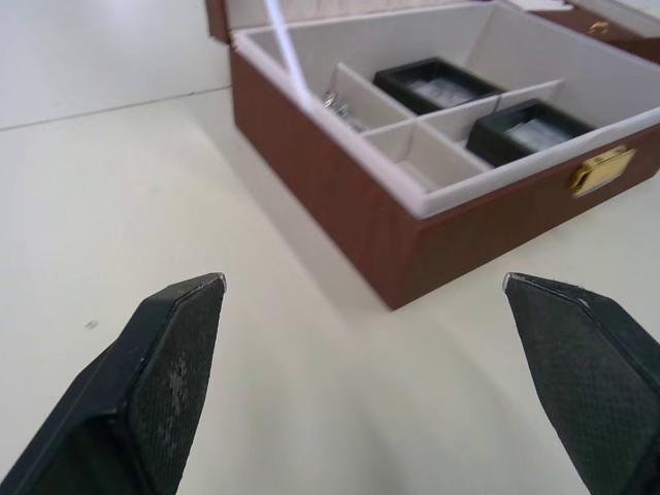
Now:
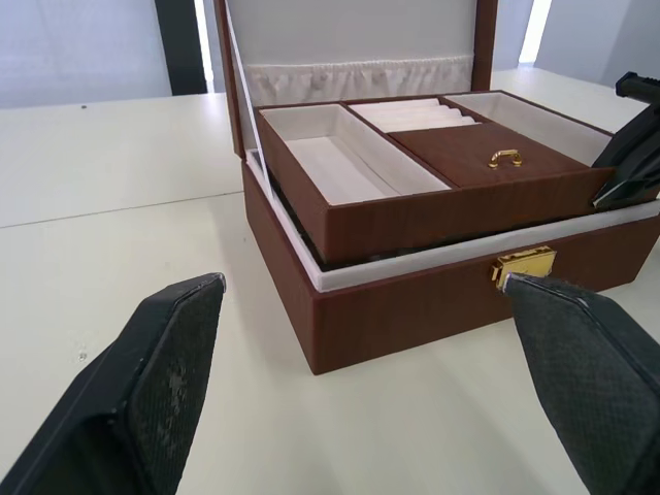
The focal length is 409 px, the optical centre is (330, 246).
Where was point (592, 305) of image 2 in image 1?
on the gripper
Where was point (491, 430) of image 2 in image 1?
hidden
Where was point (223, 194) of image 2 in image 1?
[190, 94]
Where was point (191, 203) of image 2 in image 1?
[155, 107]
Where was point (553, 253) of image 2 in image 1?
[631, 151]
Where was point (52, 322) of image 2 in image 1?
[27, 281]
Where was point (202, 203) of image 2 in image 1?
[170, 106]
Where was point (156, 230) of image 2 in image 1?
[122, 145]
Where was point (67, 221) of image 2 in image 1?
out of view
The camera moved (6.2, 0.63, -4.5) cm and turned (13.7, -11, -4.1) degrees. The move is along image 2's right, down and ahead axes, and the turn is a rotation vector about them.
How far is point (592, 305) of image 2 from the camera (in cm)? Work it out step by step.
Match in image 1: it moves with the camera, so can't triangulate
Depth ≈ 7.2 cm
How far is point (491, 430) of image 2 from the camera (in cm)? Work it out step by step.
Match in image 1: hidden, so can't triangulate
Depth ≈ 17.5 cm
